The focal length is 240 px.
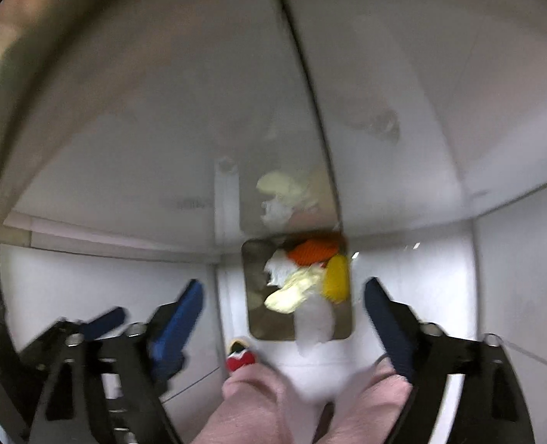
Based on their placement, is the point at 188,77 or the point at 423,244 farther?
the point at 423,244

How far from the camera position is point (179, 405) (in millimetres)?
497

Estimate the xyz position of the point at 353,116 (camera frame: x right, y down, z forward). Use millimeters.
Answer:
(38, -50, 100)

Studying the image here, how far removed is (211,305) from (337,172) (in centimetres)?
73.9

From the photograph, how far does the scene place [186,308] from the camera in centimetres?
9.8

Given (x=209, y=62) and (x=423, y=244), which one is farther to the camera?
(x=423, y=244)

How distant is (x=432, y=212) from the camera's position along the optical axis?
0.41 m

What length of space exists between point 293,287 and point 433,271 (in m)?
0.49

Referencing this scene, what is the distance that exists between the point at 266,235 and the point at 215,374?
2.050 feet

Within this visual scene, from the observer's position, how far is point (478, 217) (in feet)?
1.76

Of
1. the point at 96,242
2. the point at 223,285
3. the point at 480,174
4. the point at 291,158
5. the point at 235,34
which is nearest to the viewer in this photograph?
the point at 235,34

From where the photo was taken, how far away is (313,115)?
9.9 cm

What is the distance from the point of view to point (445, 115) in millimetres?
92

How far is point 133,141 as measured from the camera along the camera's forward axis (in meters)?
0.10

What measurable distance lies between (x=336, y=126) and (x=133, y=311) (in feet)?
1.81

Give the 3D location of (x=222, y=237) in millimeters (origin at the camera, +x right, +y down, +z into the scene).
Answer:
(-101, 31, 467)

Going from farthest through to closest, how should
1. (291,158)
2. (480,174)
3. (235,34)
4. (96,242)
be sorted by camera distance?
1. (96,242)
2. (480,174)
3. (291,158)
4. (235,34)

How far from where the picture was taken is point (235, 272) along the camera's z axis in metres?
0.83

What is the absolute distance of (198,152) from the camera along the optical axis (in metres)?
0.12

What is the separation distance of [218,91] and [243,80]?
11 mm

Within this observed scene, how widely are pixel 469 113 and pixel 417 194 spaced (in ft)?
0.60

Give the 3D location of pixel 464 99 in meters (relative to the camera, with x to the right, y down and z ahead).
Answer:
(0.092, -0.059, 0.075)

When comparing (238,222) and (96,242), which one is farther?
(96,242)
